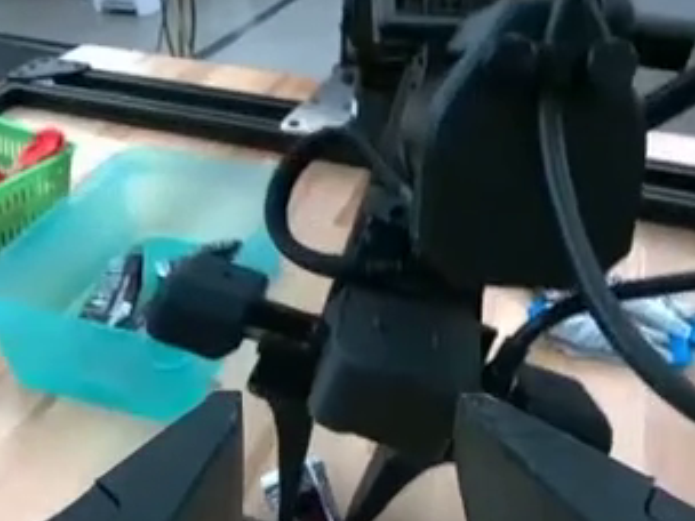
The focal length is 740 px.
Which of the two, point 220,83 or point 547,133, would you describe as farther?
point 220,83

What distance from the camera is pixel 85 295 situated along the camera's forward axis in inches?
18.31

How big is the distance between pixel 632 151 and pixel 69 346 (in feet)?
0.898

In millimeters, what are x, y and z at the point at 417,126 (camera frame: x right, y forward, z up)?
(19, 209, 37)

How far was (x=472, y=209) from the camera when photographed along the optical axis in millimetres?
200

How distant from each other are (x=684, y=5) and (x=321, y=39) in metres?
2.564

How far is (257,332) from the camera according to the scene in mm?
301

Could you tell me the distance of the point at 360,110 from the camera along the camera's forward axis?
2.055 feet

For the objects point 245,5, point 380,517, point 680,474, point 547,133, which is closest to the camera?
point 547,133

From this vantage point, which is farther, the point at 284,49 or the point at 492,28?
the point at 284,49

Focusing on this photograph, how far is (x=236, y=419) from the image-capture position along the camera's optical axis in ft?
0.303

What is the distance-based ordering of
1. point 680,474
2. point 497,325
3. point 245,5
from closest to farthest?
1. point 680,474
2. point 497,325
3. point 245,5

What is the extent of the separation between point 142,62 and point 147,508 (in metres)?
0.815

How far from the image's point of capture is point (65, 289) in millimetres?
450

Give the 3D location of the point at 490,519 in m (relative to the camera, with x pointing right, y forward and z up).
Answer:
(0.017, 0.092, -0.032)

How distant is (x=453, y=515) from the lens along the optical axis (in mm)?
344

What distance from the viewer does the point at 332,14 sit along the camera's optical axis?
141.78 inches

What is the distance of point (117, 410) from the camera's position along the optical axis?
38.3cm

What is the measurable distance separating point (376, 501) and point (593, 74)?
198 millimetres

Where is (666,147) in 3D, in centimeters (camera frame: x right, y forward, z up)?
(27.8, 67.9, 9.9)

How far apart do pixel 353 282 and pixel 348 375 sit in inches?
1.77

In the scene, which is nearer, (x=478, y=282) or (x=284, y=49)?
(x=478, y=282)

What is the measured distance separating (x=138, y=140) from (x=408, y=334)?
47.8 cm
